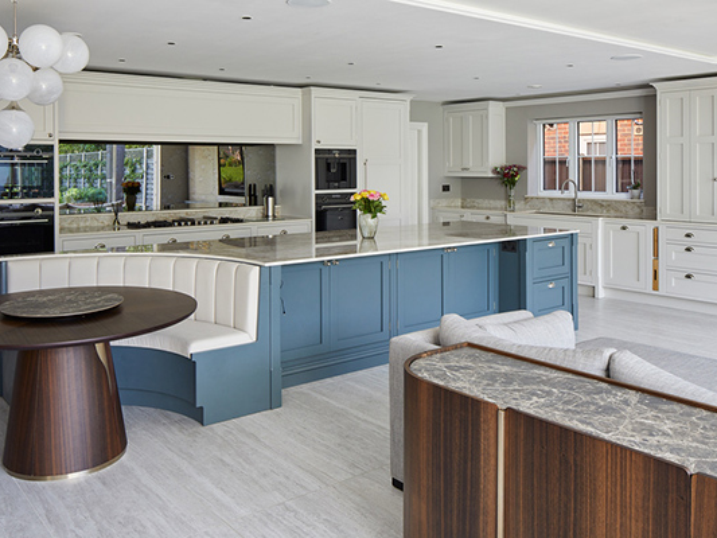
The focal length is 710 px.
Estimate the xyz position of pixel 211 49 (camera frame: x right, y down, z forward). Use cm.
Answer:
(-106, -159, 510)

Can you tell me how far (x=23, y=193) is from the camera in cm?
534

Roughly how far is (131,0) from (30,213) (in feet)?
7.80

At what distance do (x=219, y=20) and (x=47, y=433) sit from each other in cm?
253

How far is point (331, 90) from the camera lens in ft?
23.9

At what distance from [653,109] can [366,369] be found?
15.4 feet

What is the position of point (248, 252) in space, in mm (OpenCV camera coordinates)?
(-693, -106, 4421)

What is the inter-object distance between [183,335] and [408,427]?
185cm

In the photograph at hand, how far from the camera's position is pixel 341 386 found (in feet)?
14.7

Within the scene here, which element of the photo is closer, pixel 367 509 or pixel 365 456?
pixel 367 509

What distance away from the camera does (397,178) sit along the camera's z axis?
26.7 ft

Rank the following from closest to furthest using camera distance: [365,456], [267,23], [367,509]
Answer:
[367,509], [365,456], [267,23]

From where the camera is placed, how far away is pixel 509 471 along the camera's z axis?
1930 mm

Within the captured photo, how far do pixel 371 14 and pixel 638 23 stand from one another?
1818 mm

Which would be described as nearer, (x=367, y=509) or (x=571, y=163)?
(x=367, y=509)

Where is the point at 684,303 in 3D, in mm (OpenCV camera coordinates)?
(3155, 333, 6973)

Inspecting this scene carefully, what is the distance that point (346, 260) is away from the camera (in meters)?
4.65

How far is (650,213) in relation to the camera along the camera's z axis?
7667 mm

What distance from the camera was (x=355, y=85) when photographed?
7.31 m

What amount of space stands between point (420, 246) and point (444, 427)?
116 inches

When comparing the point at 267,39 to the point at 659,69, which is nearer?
the point at 267,39

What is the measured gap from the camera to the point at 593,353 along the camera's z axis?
2.39 m

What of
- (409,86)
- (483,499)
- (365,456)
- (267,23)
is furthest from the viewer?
(409,86)
